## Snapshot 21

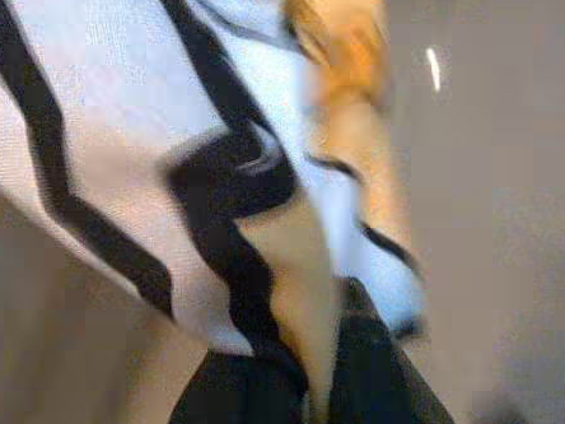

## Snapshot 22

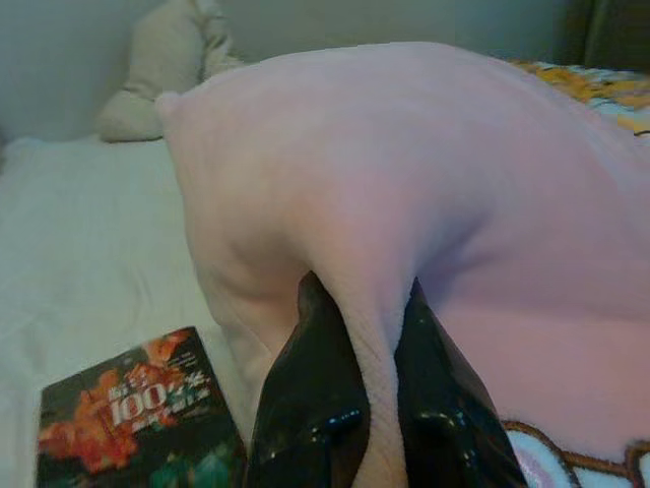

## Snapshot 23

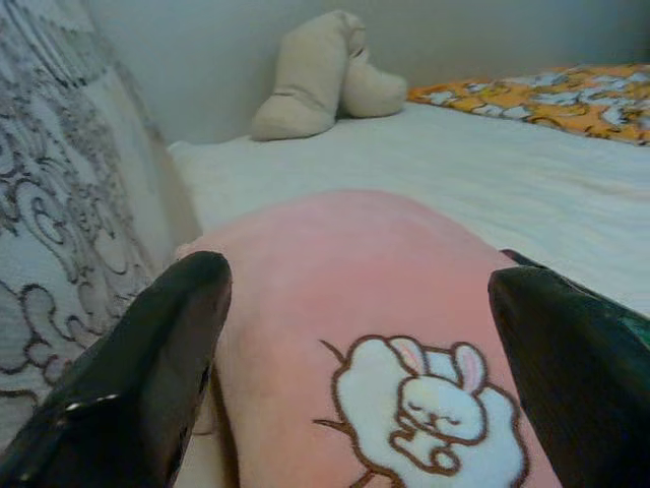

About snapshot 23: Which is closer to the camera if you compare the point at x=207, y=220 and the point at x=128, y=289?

Looks like the point at x=128, y=289.

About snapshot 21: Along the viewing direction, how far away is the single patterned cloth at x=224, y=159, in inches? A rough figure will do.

About 3 in from the camera.

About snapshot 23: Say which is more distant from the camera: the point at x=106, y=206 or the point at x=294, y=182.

I think the point at x=294, y=182.

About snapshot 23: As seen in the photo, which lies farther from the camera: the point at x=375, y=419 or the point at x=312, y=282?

the point at x=312, y=282

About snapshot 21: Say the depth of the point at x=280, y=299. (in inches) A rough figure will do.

Roughly 3 in from the viewpoint.

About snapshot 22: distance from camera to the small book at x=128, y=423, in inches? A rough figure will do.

Estimated at 14 in.

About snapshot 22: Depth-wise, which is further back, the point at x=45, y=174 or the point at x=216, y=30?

The point at x=216, y=30 is the farther one.

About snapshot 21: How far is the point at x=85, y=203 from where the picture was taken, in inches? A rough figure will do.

It's 3 in away.

